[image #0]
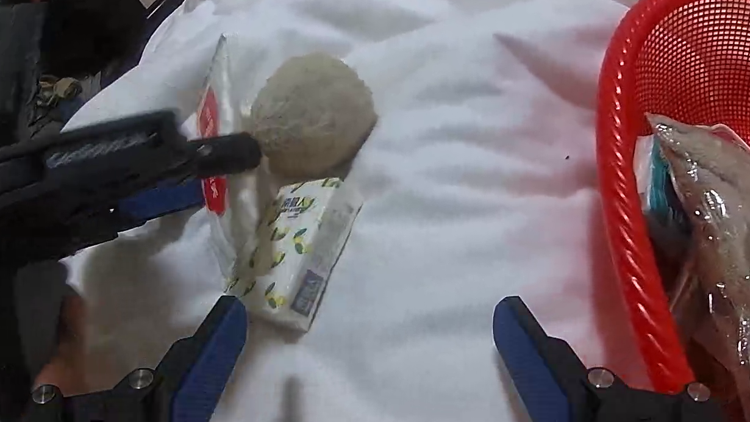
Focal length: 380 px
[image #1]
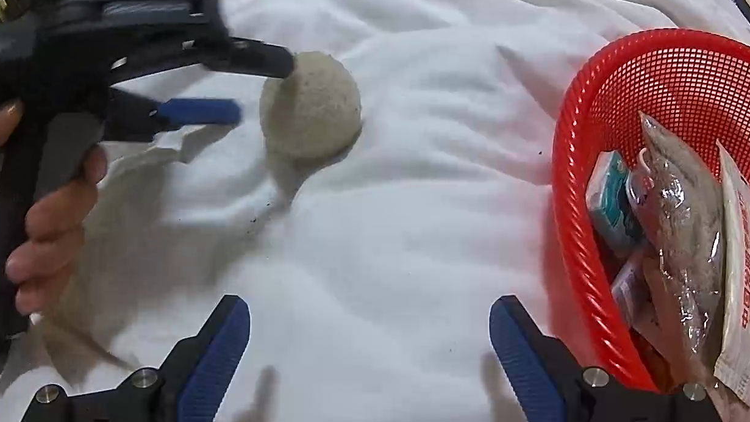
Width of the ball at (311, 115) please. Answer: 0.060 m
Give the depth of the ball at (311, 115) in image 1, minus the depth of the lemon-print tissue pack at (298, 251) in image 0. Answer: 0.040 m
